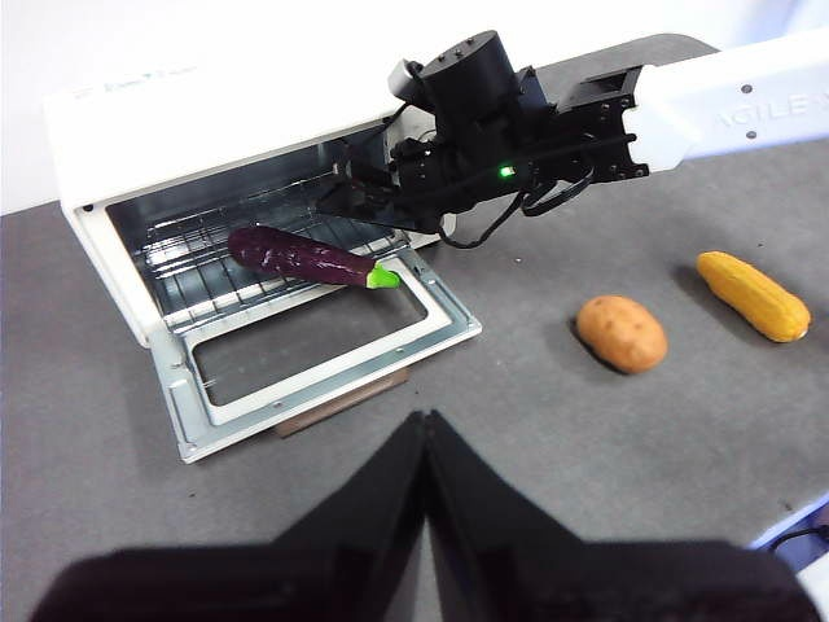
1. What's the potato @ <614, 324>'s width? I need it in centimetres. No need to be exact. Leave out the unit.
9
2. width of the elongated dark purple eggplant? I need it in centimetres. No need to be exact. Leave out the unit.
4
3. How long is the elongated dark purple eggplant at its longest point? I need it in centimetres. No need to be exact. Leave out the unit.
17
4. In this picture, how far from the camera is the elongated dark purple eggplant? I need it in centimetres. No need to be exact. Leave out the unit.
56
